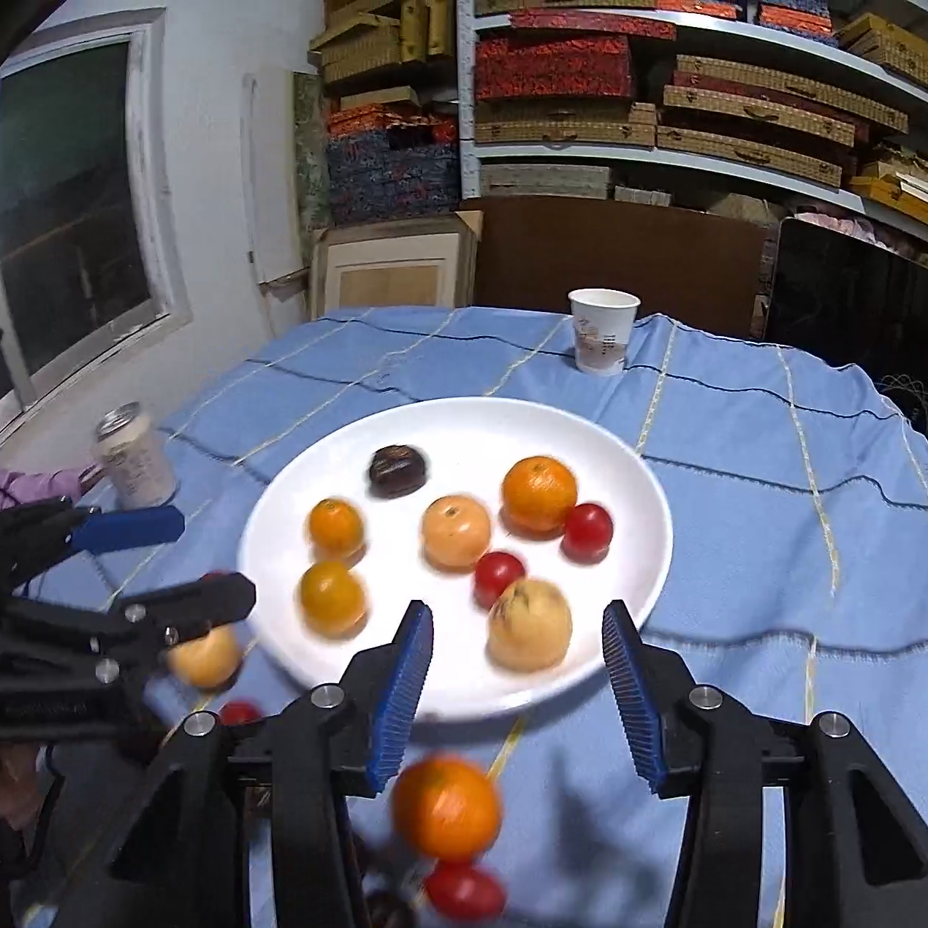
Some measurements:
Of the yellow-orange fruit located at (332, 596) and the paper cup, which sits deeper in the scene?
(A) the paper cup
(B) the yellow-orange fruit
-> (A) the paper cup
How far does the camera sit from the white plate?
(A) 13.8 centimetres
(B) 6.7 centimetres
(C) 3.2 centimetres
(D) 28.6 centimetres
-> (D) 28.6 centimetres
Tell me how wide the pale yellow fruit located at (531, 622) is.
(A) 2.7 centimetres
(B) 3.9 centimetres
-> (B) 3.9 centimetres
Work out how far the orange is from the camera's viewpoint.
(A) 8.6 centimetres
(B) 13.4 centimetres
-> (B) 13.4 centimetres
